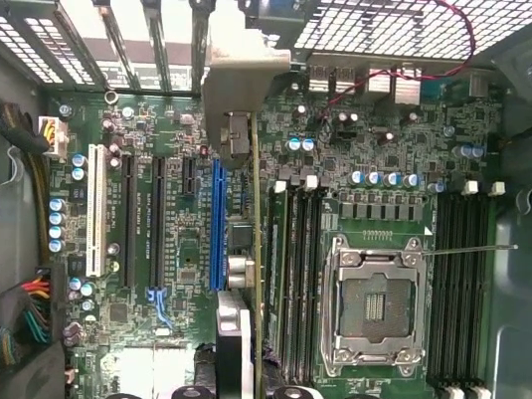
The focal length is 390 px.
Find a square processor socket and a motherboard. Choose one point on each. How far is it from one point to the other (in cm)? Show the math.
Square processor socket: at (373, 307), depth ≈ 28.2 cm
Motherboard: at (358, 173), depth ≈ 27.2 cm
Difference in the image plane ≈ 9.6 cm
Depth difference = 28.2 - 27.2 = 1.0 cm
Total distance = √(difference in the image plane² + depth difference²) = √(9.6² + 1.0²) = 9.7 cm
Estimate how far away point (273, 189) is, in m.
0.265
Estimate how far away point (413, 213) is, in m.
0.279
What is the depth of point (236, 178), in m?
0.272
